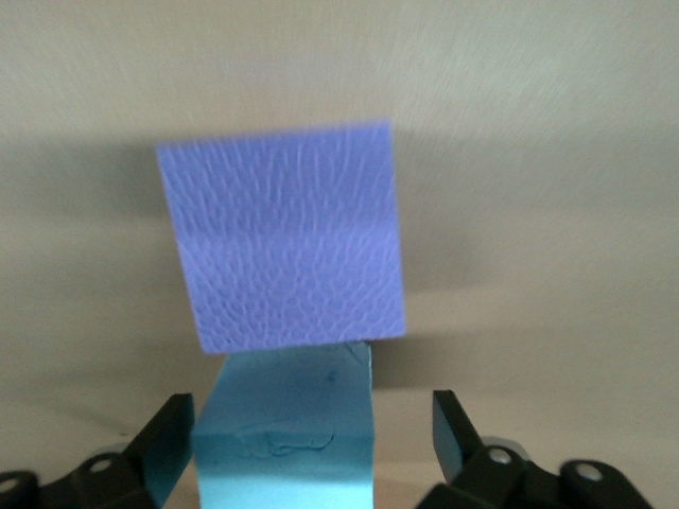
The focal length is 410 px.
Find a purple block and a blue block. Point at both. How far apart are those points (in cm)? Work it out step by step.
Purple block: at (286, 220), depth ≈ 10.8 cm
Blue block: at (283, 437), depth ≈ 12.1 cm
Offset in the image plane ≈ 6.3 cm
Depth offset = 12.1 − 10.8 = 1.3 cm
Total distance = √(offset in the image plane² + depth offset²) = √(6.3² + 1.3²) = 6.4 cm
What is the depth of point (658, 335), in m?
0.188
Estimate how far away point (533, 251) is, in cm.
17.5
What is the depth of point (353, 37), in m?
0.150
